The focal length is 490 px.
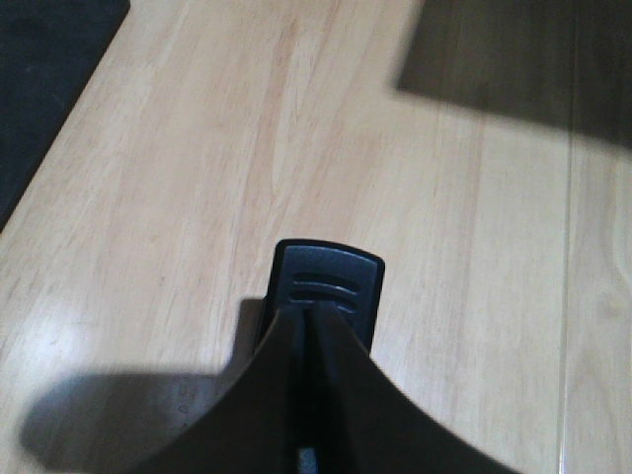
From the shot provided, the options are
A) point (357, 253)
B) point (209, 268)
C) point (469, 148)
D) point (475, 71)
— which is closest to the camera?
point (357, 253)

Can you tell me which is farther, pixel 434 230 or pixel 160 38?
pixel 160 38

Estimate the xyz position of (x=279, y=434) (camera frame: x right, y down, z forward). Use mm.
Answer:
(-3, 29, 67)

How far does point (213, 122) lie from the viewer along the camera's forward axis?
0.804 ft

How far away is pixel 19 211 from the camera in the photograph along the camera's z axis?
21.8 centimetres

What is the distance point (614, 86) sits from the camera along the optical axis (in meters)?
0.28

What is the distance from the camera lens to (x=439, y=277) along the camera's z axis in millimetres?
225

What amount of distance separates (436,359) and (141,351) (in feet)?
0.40

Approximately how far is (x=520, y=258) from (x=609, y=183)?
69mm

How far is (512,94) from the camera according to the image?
0.27 m

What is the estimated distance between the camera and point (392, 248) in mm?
228

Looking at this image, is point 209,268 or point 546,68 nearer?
point 209,268

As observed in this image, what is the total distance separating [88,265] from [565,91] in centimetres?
26.1

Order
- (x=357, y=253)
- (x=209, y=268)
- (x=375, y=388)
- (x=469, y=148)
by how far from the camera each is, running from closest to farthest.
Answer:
(x=375, y=388) < (x=357, y=253) < (x=209, y=268) < (x=469, y=148)

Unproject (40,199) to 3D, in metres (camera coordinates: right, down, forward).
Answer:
(-0.116, -0.008, 0.221)

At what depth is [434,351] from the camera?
212 millimetres

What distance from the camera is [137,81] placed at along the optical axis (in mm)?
250

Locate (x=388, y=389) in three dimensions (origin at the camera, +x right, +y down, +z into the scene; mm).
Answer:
(14, 28, 80)

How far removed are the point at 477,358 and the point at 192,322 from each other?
123 mm

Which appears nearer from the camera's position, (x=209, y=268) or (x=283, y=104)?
(x=209, y=268)

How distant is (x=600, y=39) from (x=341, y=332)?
0.28 meters

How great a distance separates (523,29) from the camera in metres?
0.29

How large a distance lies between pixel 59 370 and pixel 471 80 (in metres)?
0.24
